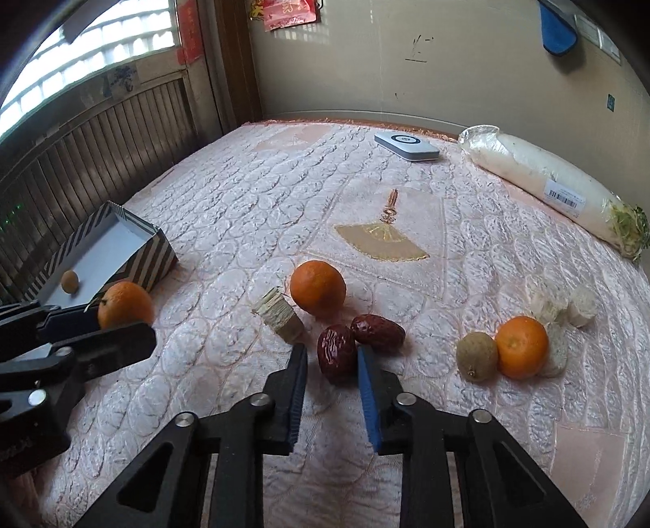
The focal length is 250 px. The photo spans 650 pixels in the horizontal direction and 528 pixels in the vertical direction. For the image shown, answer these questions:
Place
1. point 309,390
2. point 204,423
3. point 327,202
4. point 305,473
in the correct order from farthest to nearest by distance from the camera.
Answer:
point 327,202 → point 309,390 → point 305,473 → point 204,423

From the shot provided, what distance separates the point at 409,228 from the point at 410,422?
0.163m

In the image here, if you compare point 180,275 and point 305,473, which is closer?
point 305,473

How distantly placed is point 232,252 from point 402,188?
0.178m

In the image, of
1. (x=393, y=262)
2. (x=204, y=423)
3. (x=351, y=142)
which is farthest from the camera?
(x=351, y=142)

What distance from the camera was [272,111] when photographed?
0.623m

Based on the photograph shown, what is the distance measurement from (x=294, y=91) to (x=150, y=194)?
0.521m

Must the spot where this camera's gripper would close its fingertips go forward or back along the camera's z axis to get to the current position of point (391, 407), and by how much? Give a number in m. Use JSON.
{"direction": "back", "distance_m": 0.054}

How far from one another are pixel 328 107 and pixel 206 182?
483mm

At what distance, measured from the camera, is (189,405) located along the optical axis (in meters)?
0.115

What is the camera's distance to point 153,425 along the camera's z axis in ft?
0.345

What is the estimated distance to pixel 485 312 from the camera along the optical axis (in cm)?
13.9

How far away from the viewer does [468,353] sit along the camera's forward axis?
4.22 inches

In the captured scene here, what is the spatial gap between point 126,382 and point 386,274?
0.196m

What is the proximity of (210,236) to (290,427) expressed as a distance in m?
0.189

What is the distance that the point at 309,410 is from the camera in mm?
113

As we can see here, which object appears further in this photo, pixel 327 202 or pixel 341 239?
pixel 327 202

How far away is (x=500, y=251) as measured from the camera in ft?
0.566

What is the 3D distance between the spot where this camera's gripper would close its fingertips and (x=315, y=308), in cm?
2.7

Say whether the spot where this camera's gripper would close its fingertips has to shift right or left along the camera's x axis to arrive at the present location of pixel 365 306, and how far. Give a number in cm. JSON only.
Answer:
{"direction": "right", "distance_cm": 2.2}

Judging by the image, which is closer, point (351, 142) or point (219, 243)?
point (219, 243)

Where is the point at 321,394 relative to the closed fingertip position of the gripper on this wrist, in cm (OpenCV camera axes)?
(-0.4, 1.7, -1.1)

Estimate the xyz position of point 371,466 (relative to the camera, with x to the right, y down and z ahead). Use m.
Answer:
(0.021, 0.081, 0.093)

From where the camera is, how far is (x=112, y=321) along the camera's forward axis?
0.083 metres

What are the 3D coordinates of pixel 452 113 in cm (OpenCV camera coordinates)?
(31.5, -43.8, 45.2)

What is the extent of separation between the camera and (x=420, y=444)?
5.6 cm

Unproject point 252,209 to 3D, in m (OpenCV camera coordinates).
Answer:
(-0.073, -0.078, 0.231)
